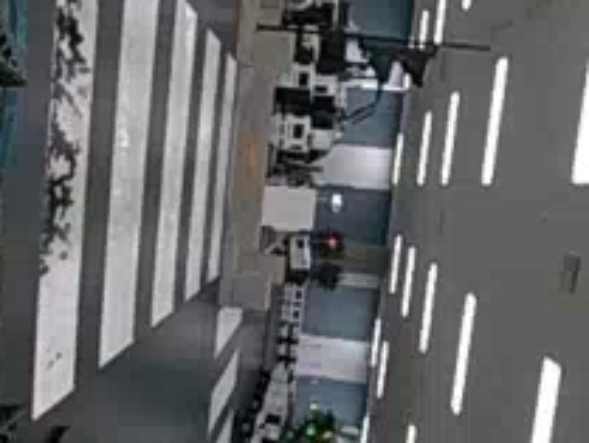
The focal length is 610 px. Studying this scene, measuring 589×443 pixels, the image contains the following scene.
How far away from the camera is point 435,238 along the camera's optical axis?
904.2 centimetres

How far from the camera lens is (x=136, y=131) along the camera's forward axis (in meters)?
3.407

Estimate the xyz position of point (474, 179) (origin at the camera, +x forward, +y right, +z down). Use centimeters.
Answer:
(701.5, 198.4, -46.3)

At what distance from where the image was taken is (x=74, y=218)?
8.813 ft

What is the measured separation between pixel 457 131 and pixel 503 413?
4.243 m

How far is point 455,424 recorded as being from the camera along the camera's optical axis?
646.3cm

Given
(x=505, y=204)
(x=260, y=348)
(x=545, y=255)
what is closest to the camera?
(x=545, y=255)

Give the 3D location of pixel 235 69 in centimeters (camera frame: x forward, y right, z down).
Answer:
(624.2, -61.6, -154.3)

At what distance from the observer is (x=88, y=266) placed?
2911 millimetres

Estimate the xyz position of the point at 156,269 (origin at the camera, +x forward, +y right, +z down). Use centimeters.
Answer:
(408.0, -94.3, 32.7)

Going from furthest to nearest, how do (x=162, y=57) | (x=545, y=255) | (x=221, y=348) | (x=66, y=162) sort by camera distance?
(x=221, y=348) > (x=545, y=255) > (x=162, y=57) > (x=66, y=162)

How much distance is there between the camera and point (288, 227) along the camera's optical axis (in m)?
9.140

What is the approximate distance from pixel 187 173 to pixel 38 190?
2.400 m

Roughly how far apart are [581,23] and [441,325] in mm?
4330

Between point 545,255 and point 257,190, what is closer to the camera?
point 545,255

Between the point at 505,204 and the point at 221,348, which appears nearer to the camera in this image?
the point at 505,204

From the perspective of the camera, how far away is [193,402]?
19.137 ft

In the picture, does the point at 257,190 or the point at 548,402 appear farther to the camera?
the point at 257,190

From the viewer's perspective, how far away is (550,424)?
4.031 m

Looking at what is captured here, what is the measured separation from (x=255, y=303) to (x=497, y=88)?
11.056 ft

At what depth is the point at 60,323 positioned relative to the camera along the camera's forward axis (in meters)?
2.653

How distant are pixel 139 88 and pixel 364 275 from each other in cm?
1185.5

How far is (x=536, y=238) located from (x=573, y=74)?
1.202m
